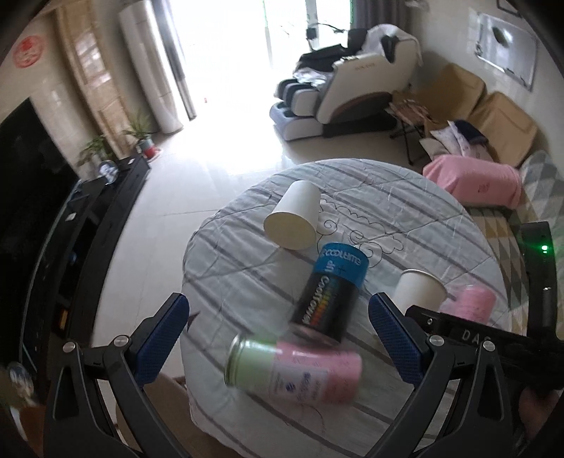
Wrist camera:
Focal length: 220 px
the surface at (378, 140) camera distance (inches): 64.2
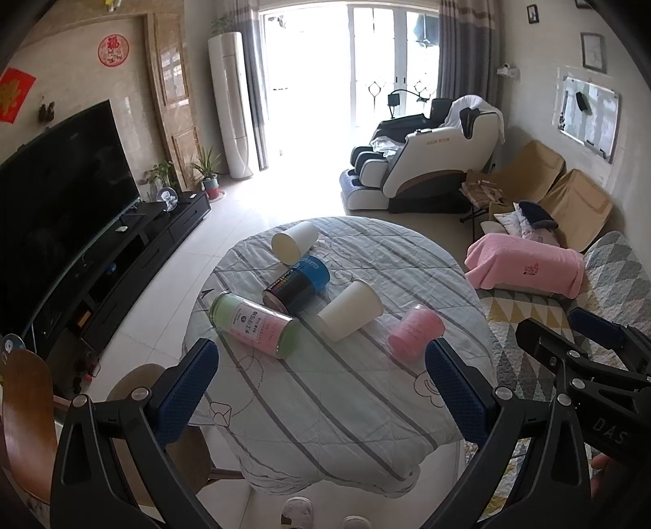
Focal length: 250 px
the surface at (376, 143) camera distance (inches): 78.3
